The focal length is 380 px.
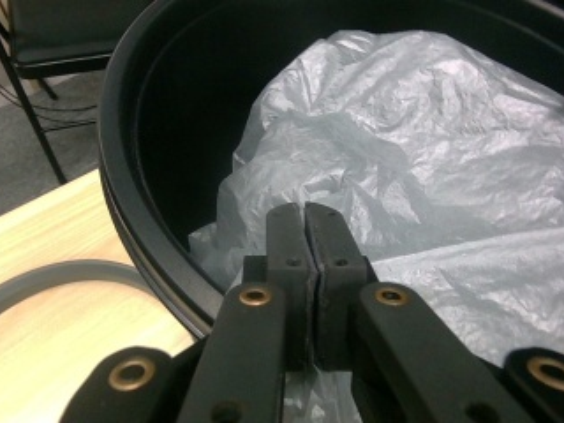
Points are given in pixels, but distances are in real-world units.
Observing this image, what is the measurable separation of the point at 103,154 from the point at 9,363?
0.30 m

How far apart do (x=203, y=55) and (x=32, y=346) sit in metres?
0.30

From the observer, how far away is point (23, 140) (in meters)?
1.28

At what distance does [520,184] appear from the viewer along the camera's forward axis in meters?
0.15

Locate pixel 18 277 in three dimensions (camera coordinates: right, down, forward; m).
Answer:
(-0.250, 0.063, 0.349)

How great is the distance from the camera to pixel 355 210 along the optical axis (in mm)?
131

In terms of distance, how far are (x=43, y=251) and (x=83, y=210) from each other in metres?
0.06

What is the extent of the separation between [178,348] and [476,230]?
11.52 inches

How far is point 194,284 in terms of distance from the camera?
0.09 meters

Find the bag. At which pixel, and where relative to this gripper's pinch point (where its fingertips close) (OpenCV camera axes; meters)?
[436, 159], offset (0.059, -0.029, 0.047)

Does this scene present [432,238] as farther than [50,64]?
No

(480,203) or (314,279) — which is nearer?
(314,279)

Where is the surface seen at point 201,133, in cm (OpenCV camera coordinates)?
(-4.3, -4.2, 20.3)

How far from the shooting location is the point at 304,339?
80mm

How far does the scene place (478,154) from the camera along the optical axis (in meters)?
0.16

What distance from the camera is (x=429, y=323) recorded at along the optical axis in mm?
64

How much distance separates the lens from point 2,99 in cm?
136.5

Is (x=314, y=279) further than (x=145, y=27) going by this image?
No
